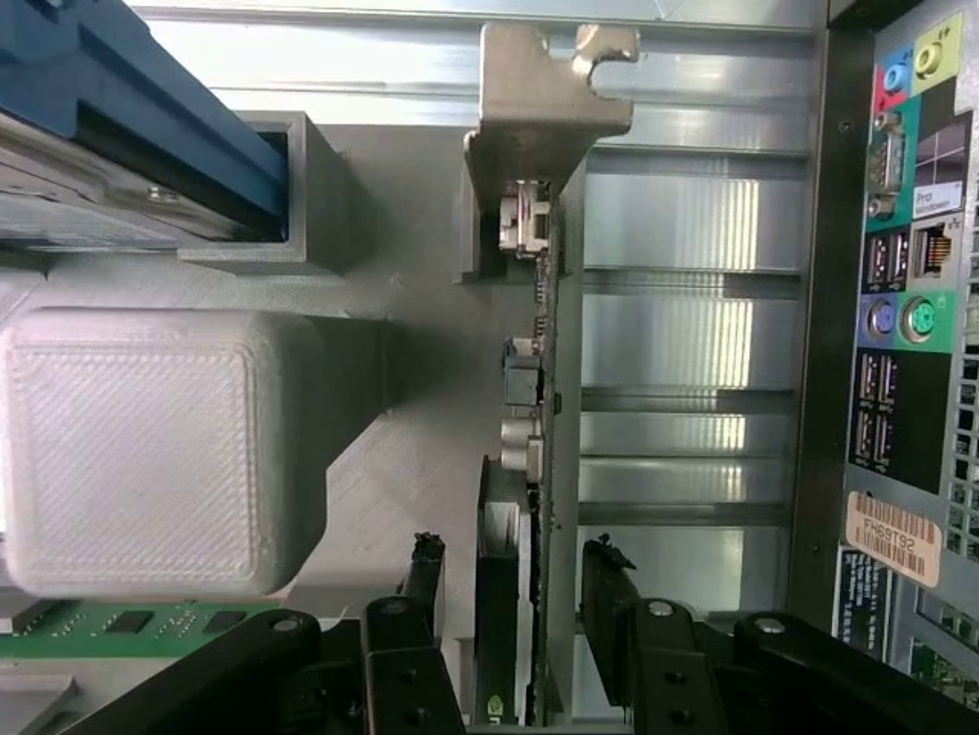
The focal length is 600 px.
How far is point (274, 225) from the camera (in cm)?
15.4
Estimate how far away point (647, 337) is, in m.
0.20
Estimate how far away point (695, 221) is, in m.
0.20
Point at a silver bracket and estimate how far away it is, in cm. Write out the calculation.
Position in the image: (542, 115)
Endpoints: (481, 116), (631, 119)
Span in pixels = sqrt((631 - 481)^2 + (119 - 116)^2) = 150 px
True span: about 1.9 cm
Distance = focal length * true span / span in pixels = 600 * 1.9 / 150 = 7.6 cm
